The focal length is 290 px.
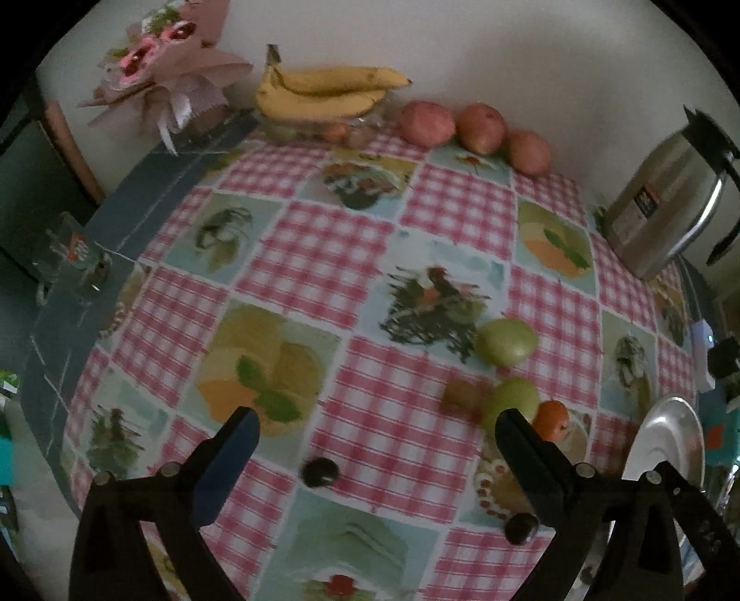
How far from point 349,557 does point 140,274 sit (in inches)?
14.48

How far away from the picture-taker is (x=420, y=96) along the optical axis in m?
0.33

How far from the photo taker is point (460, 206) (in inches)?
11.47

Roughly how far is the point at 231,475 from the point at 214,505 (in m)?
0.01

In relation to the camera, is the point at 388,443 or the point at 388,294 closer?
the point at 388,443

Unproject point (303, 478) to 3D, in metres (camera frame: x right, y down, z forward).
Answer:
(-0.050, 0.107, 0.173)

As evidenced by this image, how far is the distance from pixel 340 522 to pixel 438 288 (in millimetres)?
214

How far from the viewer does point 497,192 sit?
1.004ft

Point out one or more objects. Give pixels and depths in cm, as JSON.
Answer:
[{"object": "green fruits", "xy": [507, 345], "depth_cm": 19.8}, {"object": "brown kiwi", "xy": [460, 395], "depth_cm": 19.4}]

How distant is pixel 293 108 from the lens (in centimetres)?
28.2

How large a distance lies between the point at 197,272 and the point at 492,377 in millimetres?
304

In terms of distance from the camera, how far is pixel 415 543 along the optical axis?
0.17 meters

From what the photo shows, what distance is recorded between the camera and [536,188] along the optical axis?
32.1 cm

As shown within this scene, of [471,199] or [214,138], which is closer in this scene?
[471,199]

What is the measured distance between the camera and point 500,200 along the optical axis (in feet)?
0.99

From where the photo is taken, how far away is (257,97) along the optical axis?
0.904ft

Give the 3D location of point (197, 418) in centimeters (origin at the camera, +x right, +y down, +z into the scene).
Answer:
(-15.1, 7.9, 19.9)

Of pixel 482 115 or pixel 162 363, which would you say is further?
pixel 482 115
